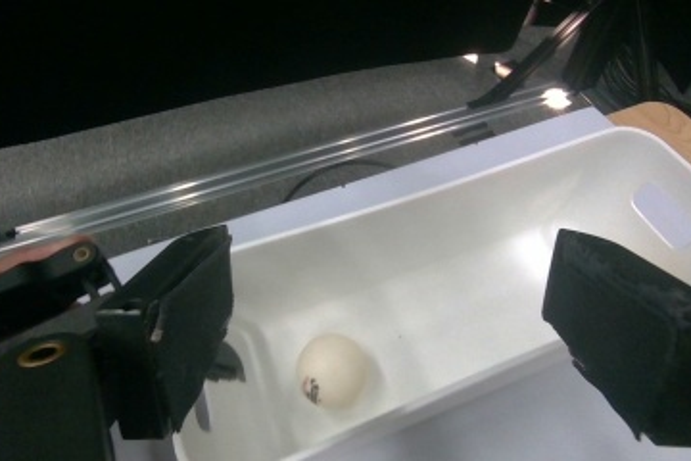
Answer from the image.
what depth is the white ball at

~10.1 inches

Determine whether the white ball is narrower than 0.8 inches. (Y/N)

N

